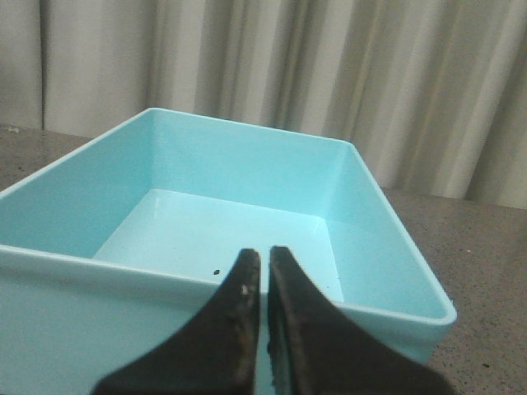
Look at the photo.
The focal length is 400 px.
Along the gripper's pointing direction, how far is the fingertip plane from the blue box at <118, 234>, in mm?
Roughly 249 mm.

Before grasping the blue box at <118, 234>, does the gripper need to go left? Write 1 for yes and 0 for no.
1

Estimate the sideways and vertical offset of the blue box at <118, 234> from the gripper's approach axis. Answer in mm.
Left: 135 mm and down: 112 mm.

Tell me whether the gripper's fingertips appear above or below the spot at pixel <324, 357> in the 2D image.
Above.

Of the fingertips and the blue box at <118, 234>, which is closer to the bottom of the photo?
The fingertips.

